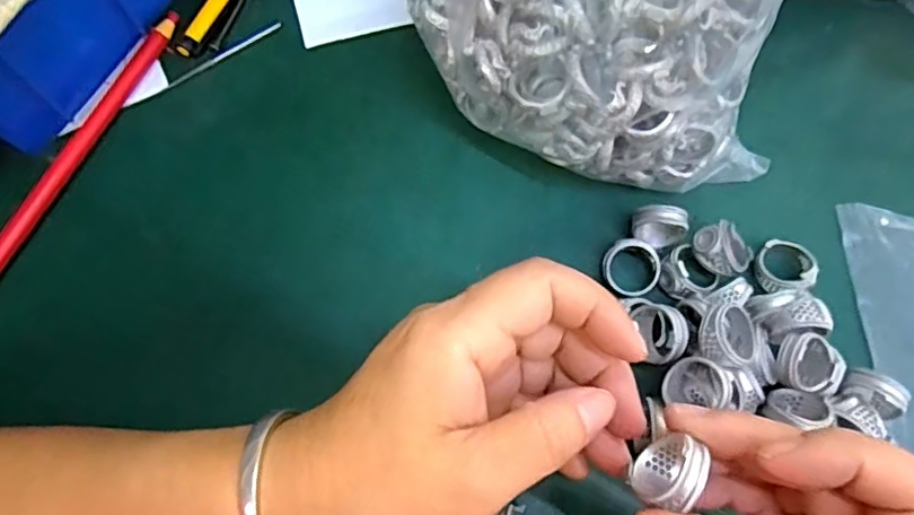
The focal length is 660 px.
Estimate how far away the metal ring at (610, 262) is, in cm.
29.3
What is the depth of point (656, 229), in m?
0.289
